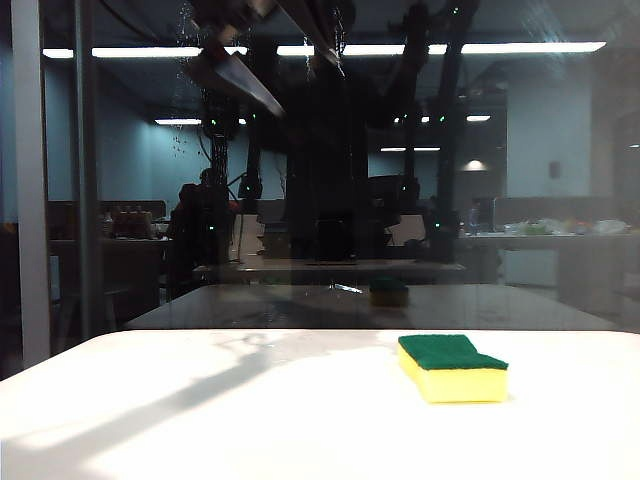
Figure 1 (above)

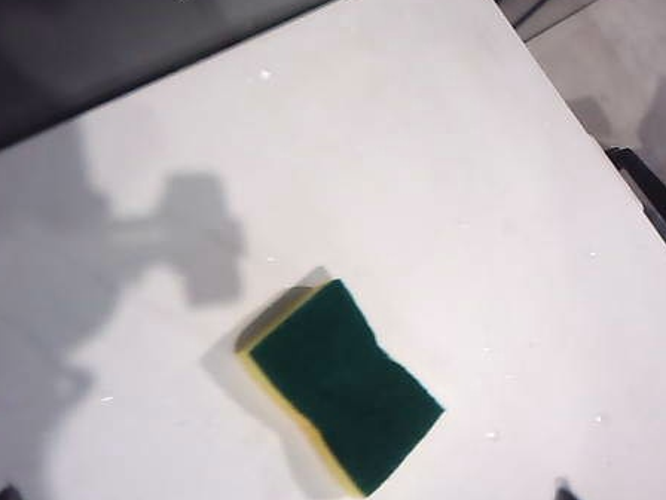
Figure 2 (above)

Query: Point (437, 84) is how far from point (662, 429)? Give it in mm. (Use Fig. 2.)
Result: 306
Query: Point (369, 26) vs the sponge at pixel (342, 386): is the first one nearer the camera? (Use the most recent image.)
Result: no
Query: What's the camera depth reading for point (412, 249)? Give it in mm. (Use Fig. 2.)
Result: 455
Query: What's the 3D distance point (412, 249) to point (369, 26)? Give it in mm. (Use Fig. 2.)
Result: 170
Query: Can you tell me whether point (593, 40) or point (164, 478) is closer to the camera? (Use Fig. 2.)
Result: point (164, 478)
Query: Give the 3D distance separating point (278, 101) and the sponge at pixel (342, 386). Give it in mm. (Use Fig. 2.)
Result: 190
